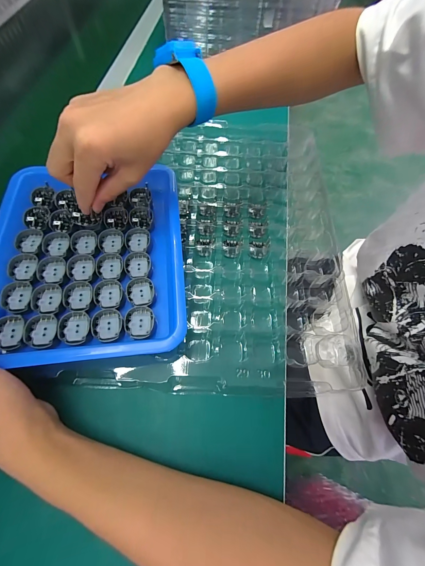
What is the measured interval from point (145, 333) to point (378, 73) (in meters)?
0.33

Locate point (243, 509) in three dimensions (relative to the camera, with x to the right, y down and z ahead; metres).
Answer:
(0.020, 0.150, 0.160)

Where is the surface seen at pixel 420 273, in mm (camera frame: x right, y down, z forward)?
(219, -9, 261)

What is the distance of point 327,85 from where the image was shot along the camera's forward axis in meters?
0.27

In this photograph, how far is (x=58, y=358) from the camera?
7.34 inches

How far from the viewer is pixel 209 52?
0.48 meters

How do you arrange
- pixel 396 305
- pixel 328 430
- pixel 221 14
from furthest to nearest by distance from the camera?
pixel 221 14 > pixel 328 430 > pixel 396 305

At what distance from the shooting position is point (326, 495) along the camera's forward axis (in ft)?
1.93

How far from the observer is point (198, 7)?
42.9 centimetres

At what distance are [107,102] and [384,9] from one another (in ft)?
0.85

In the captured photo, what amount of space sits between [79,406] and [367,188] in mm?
1612

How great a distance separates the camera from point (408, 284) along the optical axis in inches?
11.02

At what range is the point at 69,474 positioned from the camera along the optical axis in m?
0.16

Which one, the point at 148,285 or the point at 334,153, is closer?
the point at 148,285

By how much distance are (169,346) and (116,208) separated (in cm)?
16.7

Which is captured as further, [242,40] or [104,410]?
[242,40]

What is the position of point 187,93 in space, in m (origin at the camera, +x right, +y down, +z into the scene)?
(-0.021, -0.155, 0.206)

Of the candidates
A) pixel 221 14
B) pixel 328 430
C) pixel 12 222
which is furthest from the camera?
pixel 221 14

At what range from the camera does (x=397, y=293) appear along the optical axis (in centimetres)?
29.7

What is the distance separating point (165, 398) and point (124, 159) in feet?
0.69

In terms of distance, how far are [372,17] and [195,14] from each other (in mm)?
355

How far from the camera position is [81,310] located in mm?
219

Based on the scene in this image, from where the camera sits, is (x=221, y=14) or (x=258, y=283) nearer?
(x=258, y=283)
